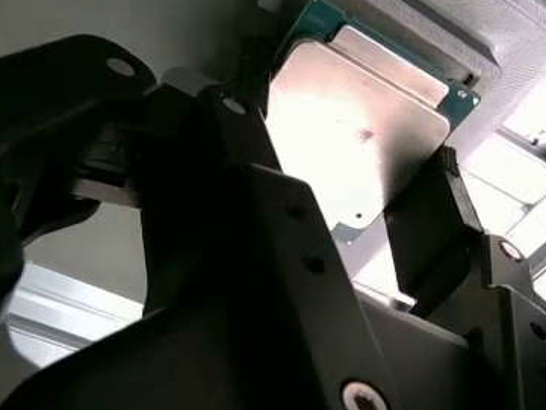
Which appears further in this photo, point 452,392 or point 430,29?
point 430,29

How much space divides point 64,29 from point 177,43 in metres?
0.028

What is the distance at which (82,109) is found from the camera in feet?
0.318

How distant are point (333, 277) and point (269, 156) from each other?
30 millimetres

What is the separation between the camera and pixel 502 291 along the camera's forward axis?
10.8 centimetres

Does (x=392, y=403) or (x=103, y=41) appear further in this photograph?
(x=103, y=41)

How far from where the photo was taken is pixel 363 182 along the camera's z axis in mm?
153

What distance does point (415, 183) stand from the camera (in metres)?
0.154

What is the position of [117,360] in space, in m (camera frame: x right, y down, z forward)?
(-0.017, 0.018, 0.067)

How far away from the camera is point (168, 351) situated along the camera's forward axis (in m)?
0.072

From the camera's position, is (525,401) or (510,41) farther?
(510,41)

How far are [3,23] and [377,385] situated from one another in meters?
0.130

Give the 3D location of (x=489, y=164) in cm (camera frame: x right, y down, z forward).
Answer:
(6.5, -1.2, 18.0)

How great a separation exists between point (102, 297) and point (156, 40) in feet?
0.351

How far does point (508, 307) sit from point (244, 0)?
93mm

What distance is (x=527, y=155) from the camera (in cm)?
17.7

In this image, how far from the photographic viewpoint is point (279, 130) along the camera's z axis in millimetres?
144

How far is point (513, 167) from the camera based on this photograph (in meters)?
0.180

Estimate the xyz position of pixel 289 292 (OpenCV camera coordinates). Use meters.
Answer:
(0.002, 0.011, 0.076)

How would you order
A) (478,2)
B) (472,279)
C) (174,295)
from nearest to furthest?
(174,295), (472,279), (478,2)

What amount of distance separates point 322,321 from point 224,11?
0.097m

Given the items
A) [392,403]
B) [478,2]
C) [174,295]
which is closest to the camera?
[392,403]

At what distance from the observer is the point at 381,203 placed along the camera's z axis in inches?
6.19
